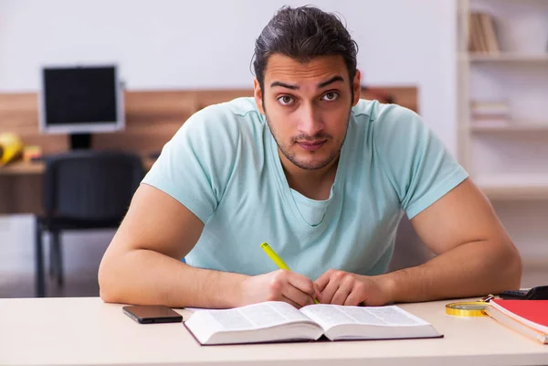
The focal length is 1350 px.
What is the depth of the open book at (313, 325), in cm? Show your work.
Opposite edges: (184, 325), (419, 317)
Actual size parallel to the image plane ≈ 26.9 cm
Apparent size = √((419 − 184)² + (325 − 317)²) = 235 px
Distance from the camera = focal length × actual size ÷ apparent size = 1350 × 26.9 ÷ 235 = 154.5 cm
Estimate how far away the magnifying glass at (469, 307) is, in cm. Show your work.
Opposite edges: (445, 306), (494, 296)
Actual size parallel to the image plane ≈ 6.2 cm
Apparent size = √((494 − 445)² + (306 − 296)²) = 50 px
Distance from the camera = focal length × actual size ÷ apparent size = 1350 × 6.2 ÷ 50 = 167.4 cm
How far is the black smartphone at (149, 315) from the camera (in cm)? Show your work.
Opposite edges: (125, 314), (181, 315)
Actual size parallel to the image plane ≈ 6.9 cm
Apparent size = √((181 − 125)² + (315 − 314)²) = 56 px
Distance from the camera = focal length × actual size ÷ apparent size = 1350 × 6.9 ÷ 56 = 166.3 cm
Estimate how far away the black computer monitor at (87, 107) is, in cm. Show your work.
Opposite edges: (39, 108), (124, 108)
Actual size parallel to the image plane ≈ 29.7 cm
Apparent size = 124 − 39 = 85 px
Distance from the camera = focal length × actual size ÷ apparent size = 1350 × 29.7 ÷ 85 = 471.7 cm
